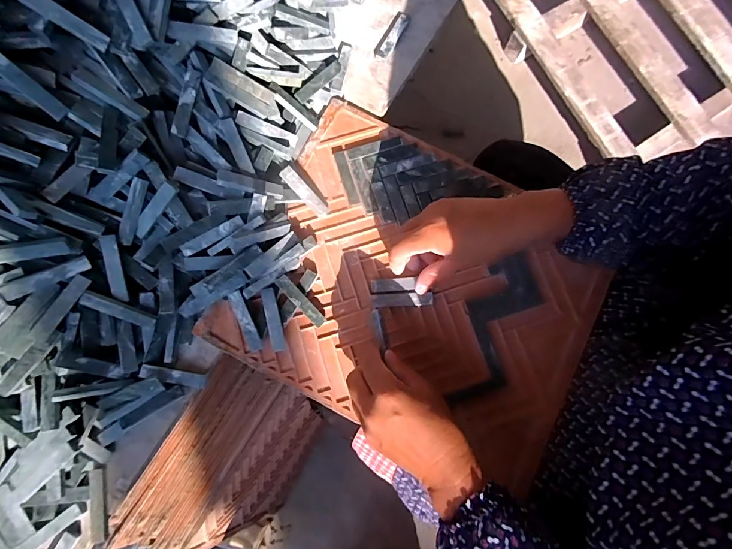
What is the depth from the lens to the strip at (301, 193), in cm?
40.3
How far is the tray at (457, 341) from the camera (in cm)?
39.3
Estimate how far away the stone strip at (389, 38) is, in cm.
44.3
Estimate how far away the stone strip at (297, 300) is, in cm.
38.2
